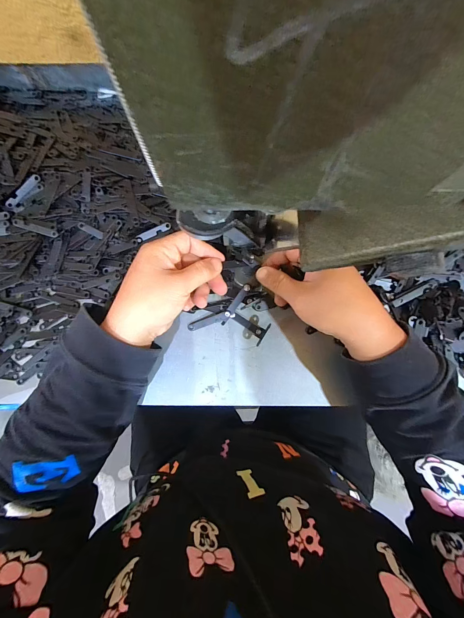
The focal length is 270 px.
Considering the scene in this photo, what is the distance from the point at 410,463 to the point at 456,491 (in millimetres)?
34

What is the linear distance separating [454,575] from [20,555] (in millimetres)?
334

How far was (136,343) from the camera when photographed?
24.1 cm

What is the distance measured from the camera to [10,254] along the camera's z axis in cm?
30.7

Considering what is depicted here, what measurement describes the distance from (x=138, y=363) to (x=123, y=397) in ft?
0.12

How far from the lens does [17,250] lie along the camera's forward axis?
308mm

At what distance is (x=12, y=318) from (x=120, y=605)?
29.1 centimetres

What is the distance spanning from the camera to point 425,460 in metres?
0.23

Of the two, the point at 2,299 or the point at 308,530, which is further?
the point at 2,299

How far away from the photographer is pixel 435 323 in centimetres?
30.1

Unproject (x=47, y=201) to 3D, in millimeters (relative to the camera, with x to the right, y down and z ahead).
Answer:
(-214, -125, 310)

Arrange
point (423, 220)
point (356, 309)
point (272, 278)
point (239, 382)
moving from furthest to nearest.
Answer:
point (239, 382)
point (272, 278)
point (356, 309)
point (423, 220)

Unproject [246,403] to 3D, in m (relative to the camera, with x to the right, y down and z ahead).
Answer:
(0.016, 0.106, 0.301)

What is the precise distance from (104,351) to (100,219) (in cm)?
16.8

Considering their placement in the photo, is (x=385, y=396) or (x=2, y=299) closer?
(x=385, y=396)

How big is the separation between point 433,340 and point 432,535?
18.6 centimetres

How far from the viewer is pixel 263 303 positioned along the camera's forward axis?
312 millimetres

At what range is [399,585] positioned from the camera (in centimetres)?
19.1

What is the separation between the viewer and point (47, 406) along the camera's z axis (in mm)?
235

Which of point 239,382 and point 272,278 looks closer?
point 272,278

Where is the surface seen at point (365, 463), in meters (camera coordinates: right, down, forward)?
(0.235, 0.273, 0.474)

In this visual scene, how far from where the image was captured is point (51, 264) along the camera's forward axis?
316 mm

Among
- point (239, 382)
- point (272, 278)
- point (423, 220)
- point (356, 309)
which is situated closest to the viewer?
point (423, 220)
